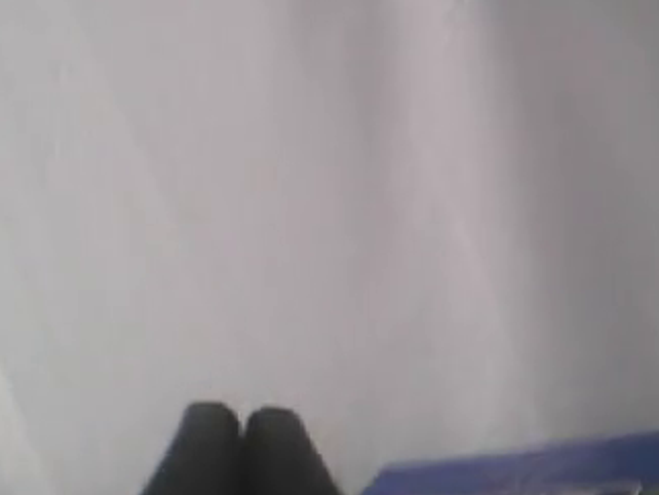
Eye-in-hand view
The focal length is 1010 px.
Does point x=565, y=415 lie beyond 40 inches of the camera? (Y/N)
N
How far would I have to move to get from point x=645, y=448 to point x=436, y=344 in a straight line, in inches?
Approx. 5.6 inches
Distance, point x=173, y=138 to point x=255, y=101, in inches?
Approx. 2.7 inches
I want to know how far point x=645, y=448 is from the camera. Report lengths in inches.
Approx. 24.2 inches
What's the camera depth reading for point x=173, y=138, in inches?
Approx. 27.7 inches
Say whether point x=255, y=101 is located less than 10 inches from the camera that shot this. (Y/N)
N
